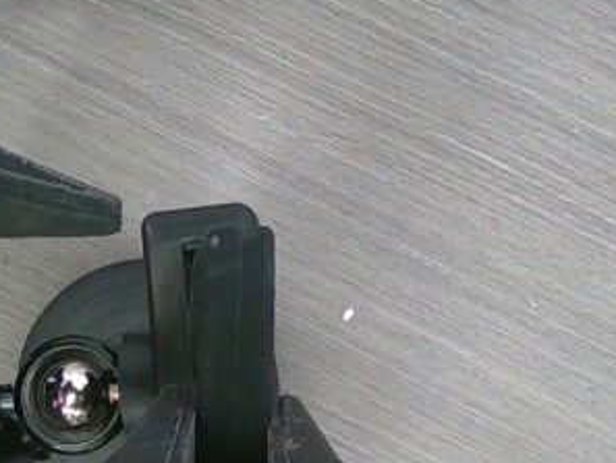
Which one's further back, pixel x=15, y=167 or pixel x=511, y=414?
pixel x=511, y=414
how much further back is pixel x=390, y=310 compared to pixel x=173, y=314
7.8 inches
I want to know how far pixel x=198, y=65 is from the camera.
14.6 inches
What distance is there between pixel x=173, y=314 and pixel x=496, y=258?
9.2 inches
